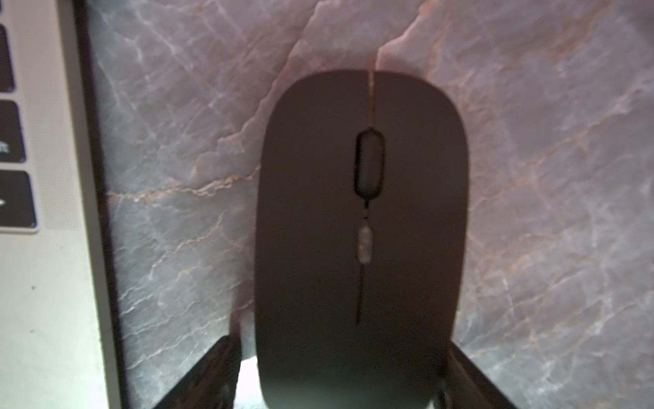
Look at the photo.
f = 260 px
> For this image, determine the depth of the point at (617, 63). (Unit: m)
Its depth is about 0.079 m.
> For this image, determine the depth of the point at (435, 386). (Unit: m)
Its depth is about 0.076 m.
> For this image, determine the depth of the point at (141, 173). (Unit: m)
Its depth is about 0.087 m.
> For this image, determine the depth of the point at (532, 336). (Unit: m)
Its depth is about 0.096 m.
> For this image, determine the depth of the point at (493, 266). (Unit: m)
Its depth is about 0.092 m.
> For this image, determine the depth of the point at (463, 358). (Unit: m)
Its depth is about 0.078 m.
